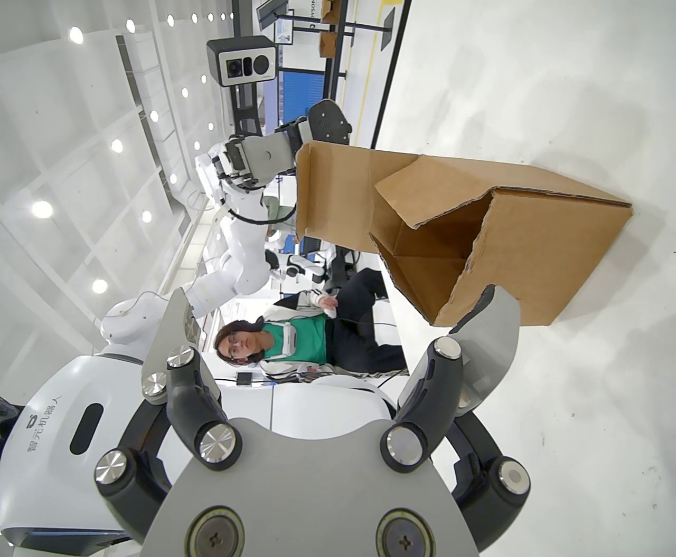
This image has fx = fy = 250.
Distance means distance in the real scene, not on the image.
Query: how far between pixel (131, 18) and pixel (53, 488)
Reply in plain English.
Result: Just about 5.45 metres.
Query: What distance separates pixel (314, 468) from the camera? Reply in plain English.
Result: Roughly 0.06 metres.
Query: How much more remote from the camera is pixel (131, 18) than pixel (355, 323)? Reply in plain English.
Result: Something like 1.94 metres.
Query: From the camera's point of view, is pixel (66, 502) or pixel (349, 313) farther away? Reply in plain English.
Result: Pixel (349, 313), by depth.
